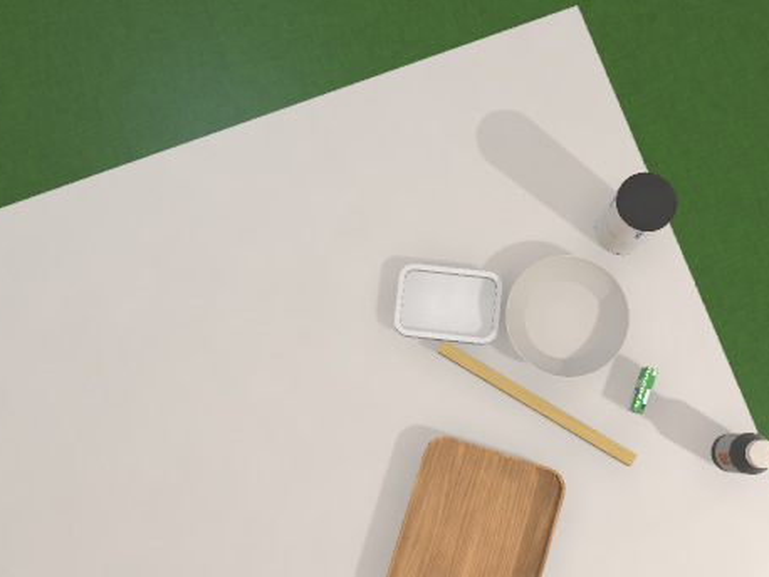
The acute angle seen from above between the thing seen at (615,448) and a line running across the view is 31°.
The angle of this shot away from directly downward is 11°.
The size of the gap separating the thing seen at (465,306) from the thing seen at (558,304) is 1.2 centimetres.
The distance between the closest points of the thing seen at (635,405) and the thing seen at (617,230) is 13.8 centimetres.
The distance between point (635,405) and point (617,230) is 20.1 centimetres.
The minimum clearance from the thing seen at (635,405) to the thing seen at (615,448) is 4.2 centimetres.
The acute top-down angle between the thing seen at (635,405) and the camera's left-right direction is 68°.
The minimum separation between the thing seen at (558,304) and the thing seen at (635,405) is 3.6 centimetres.
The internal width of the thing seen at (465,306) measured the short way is 7.3 centimetres.
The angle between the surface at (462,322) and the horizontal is 0°.
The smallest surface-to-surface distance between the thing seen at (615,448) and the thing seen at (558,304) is 2.7 centimetres.
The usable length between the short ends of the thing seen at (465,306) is 11.0 centimetres.
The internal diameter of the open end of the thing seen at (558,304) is 14.3 centimetres.
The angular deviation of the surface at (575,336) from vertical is 90°.
